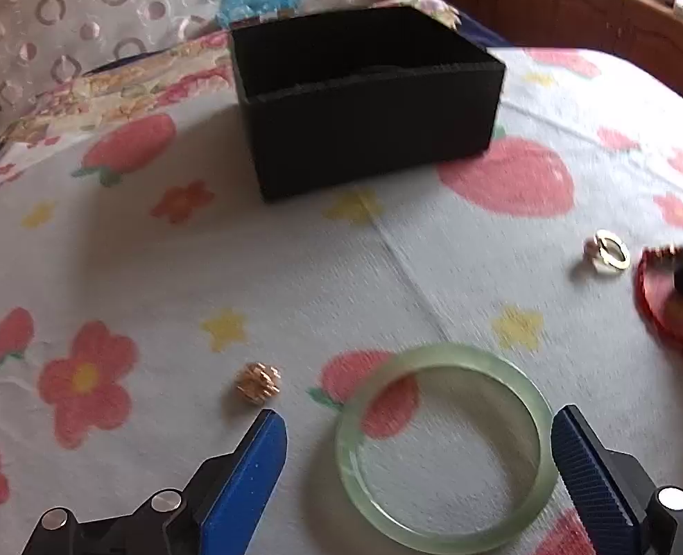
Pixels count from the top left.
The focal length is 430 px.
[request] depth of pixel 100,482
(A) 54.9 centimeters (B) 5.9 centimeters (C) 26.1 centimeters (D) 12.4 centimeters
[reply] (D)
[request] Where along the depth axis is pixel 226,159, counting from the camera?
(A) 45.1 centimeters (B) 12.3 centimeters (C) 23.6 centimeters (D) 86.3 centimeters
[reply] (C)
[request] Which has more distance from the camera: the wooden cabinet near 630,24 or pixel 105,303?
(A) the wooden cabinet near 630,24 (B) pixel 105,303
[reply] (A)
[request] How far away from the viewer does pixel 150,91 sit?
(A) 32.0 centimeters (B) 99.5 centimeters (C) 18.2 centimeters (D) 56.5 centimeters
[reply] (B)
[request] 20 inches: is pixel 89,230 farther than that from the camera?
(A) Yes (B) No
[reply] (B)
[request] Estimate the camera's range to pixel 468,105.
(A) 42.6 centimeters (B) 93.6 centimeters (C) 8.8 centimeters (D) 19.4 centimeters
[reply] (D)
